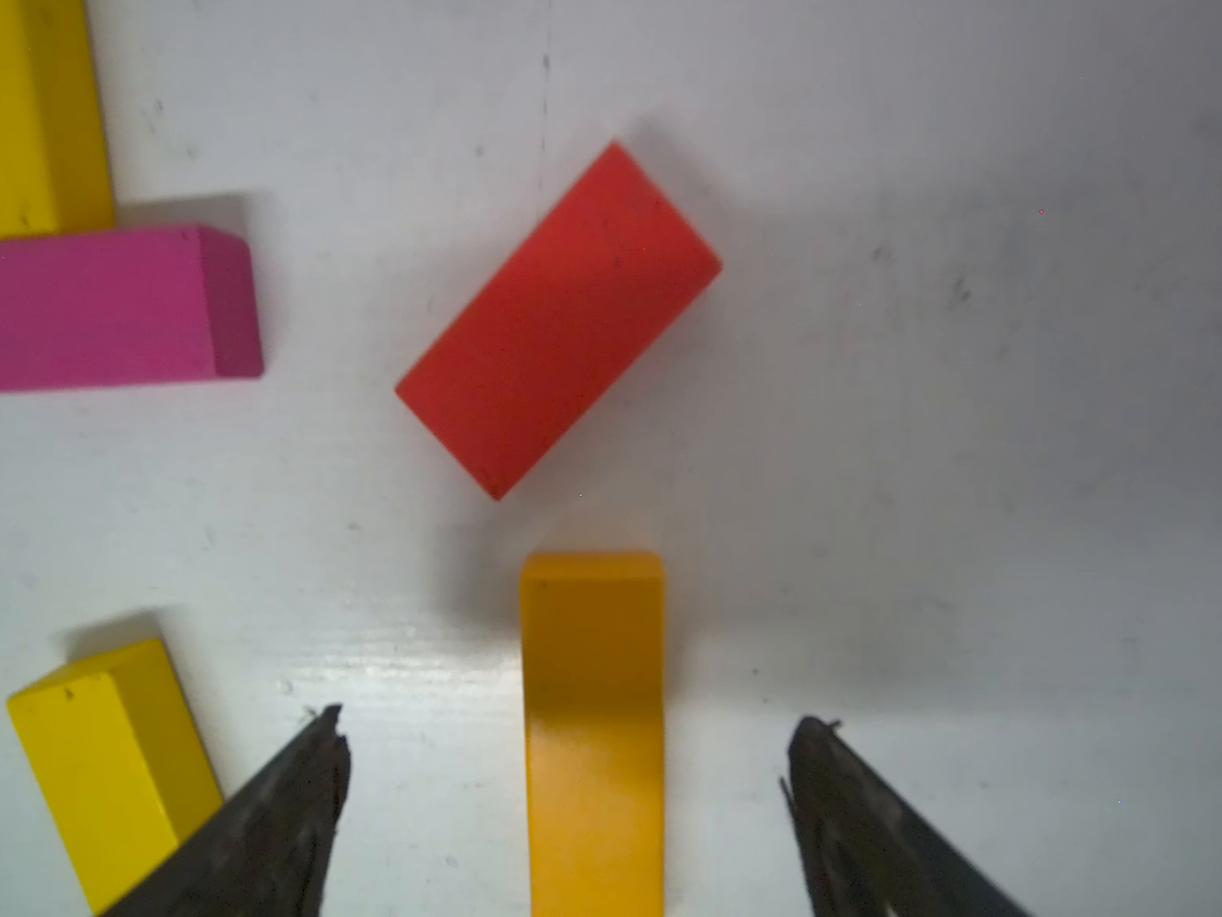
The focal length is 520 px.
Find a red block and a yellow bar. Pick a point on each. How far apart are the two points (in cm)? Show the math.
Red block: at (615, 264), depth ≈ 9.5 cm
Yellow bar: at (588, 597), depth ≈ 10.3 cm
Offset across the image ≈ 5.9 cm
Depth offset = 10.3 − 9.5 = 0.8 cm
Distance = √(offset across the image² + depth offset²) = √(5.9² + 0.8²) = 6.0 cm
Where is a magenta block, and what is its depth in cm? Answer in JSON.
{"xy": [123, 306], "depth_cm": 10.5}
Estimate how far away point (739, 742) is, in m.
0.121
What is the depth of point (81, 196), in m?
0.110
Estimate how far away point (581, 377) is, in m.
0.098
